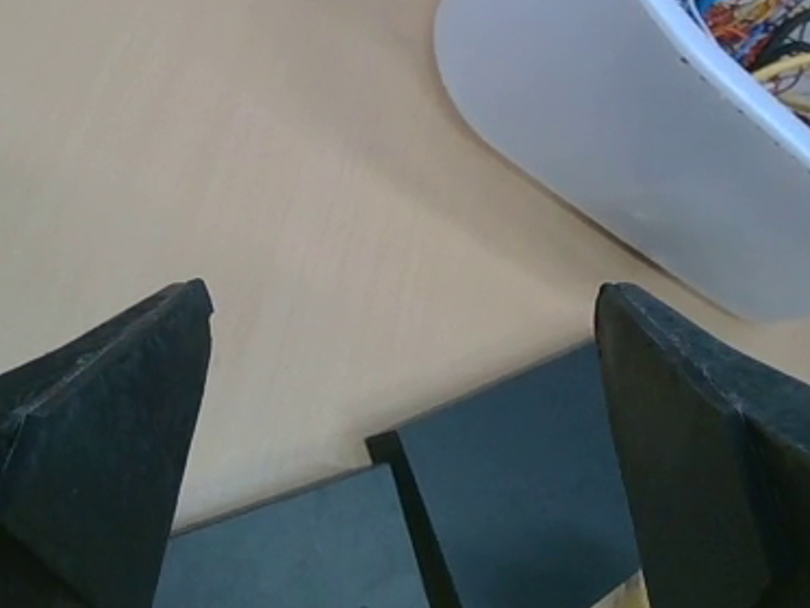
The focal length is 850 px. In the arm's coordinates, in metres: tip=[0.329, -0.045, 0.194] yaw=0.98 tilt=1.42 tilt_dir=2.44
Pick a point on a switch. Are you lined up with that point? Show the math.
Switch: at (528, 507)
Where the gripper would land, going straight down: (109, 469)
Offset right in the image ≈ 0.160 m
Offset up in the image ≈ -0.002 m
Image right, in the arm's axes = (cos(yaw), sin(yaw)) = (cos(0.98), sin(0.98)) = (0.557, 0.830)
Image up, in the arm's axes = (-sin(yaw), cos(yaw)) = (-0.830, 0.557)
Move = offset right × image right + offset up × image up = 0.160 × (0.557, 0.830) + (-0.002) × (-0.830, 0.557) = (0.091, 0.132) m
Goal = tip + move = (0.329, -0.045) + (0.091, 0.132) = (0.420, 0.087) m
Distance to move = √(0.091² + 0.132²) = 0.160 m
Lined up (within 0.02 m)? 0.160 ≥ 0.02, so no
